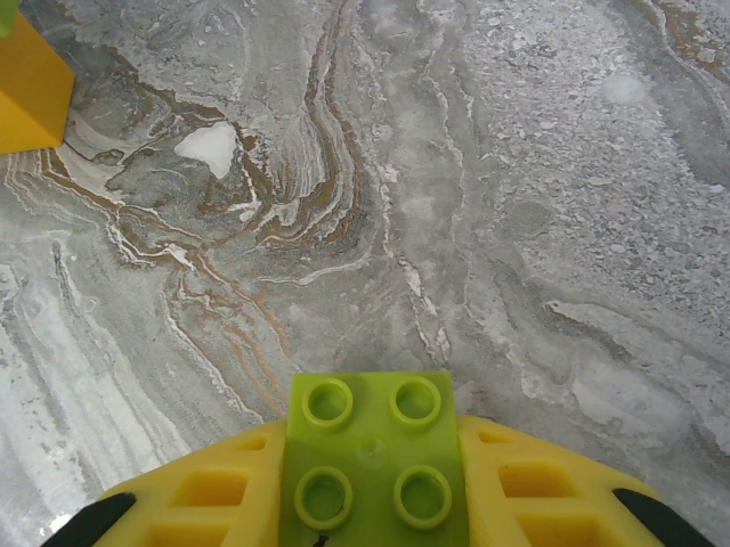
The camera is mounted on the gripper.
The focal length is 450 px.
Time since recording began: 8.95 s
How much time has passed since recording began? 8.95 s have passed since recording began.
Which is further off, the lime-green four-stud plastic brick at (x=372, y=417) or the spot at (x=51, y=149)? The spot at (x=51, y=149)
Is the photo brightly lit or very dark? Brightly lit
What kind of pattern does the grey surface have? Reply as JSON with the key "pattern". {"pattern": "marble-like veins and swirls"}
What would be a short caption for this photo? Gripper holding a green toy brick
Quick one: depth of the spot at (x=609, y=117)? 12.9 cm
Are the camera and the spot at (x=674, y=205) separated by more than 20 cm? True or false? False
